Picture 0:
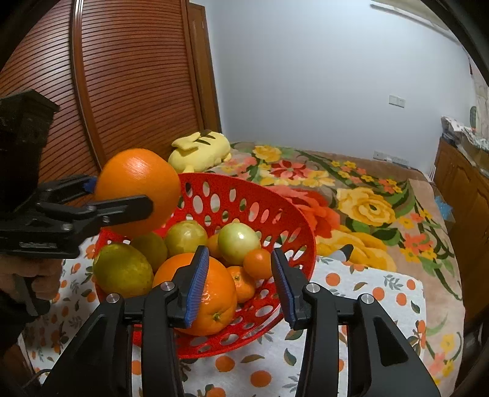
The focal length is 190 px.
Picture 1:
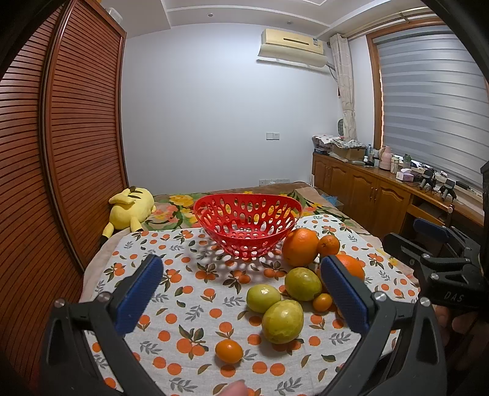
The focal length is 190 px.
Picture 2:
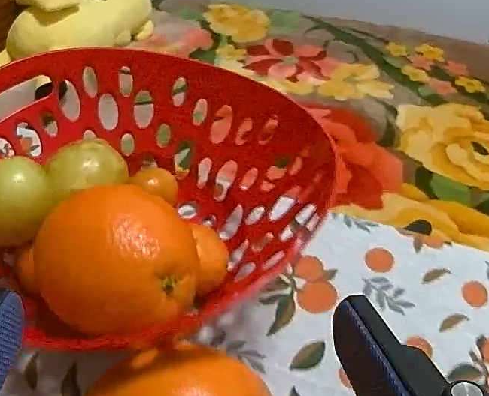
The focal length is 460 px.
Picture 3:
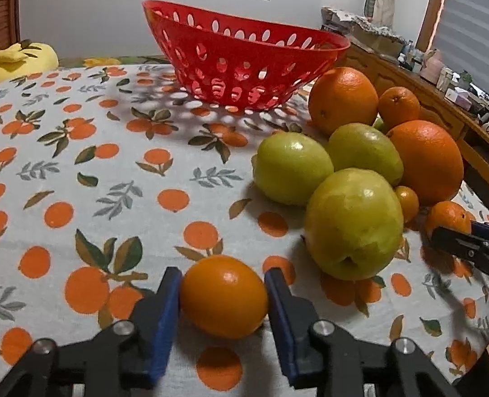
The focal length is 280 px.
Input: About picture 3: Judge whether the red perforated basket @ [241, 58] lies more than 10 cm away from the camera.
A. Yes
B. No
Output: A.
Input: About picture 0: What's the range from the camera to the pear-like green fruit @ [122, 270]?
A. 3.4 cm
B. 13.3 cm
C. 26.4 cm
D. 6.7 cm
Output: B.
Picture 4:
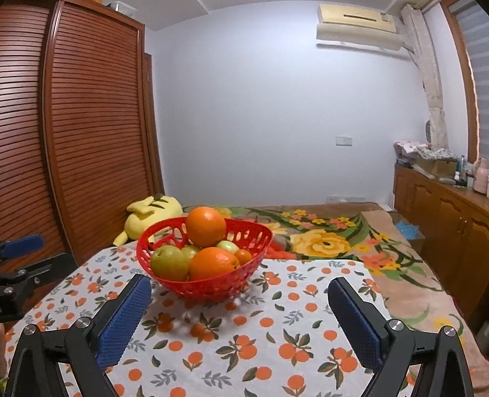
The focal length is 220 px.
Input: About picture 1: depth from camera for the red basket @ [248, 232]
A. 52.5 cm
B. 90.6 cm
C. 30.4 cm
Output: A.
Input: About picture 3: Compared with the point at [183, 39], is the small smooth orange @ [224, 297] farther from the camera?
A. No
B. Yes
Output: A.
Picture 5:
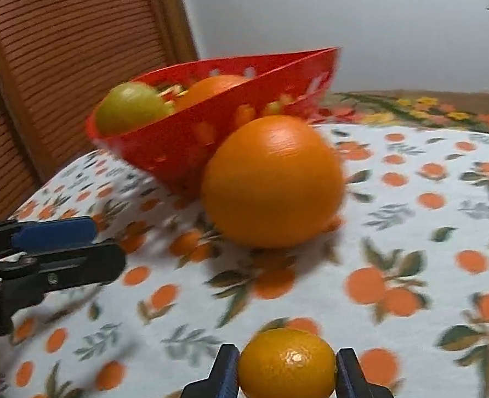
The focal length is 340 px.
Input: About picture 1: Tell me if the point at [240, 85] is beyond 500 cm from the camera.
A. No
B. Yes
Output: A.
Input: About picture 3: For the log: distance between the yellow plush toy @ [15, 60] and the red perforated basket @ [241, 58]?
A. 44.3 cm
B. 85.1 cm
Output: B.
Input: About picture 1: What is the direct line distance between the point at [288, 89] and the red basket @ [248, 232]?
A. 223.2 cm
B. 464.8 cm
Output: A.
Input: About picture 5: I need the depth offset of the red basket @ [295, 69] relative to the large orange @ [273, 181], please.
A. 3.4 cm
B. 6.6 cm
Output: A.
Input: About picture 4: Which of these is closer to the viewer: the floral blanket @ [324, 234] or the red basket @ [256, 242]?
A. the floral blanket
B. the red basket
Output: B.
